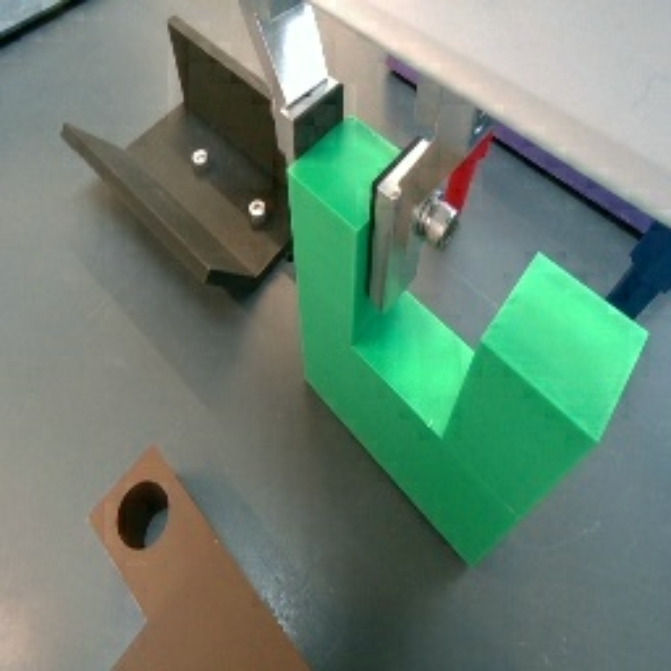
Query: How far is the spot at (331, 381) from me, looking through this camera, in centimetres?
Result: Approx. 18.8cm.
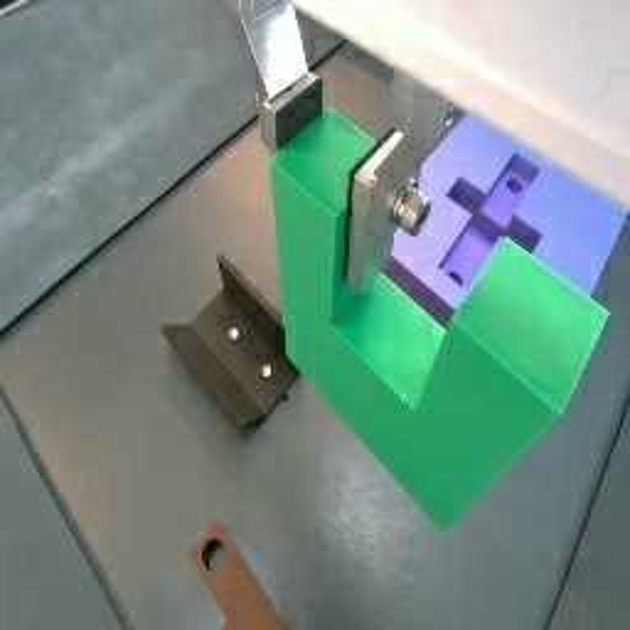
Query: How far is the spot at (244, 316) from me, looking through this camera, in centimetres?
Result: Approx. 43.5cm.
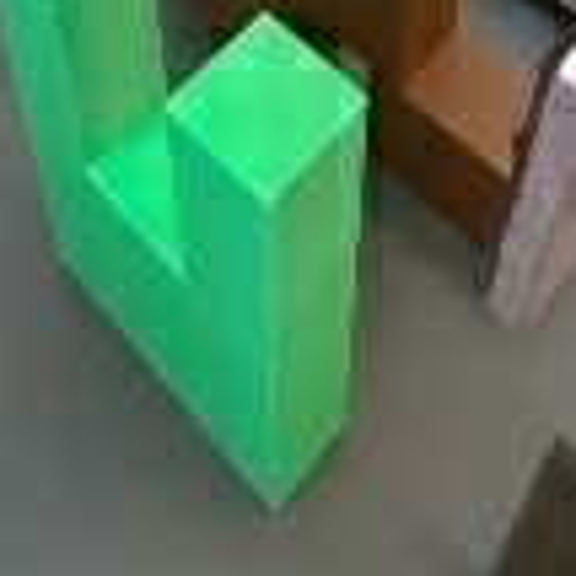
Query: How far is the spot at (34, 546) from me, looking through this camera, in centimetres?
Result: Approx. 23.6cm.
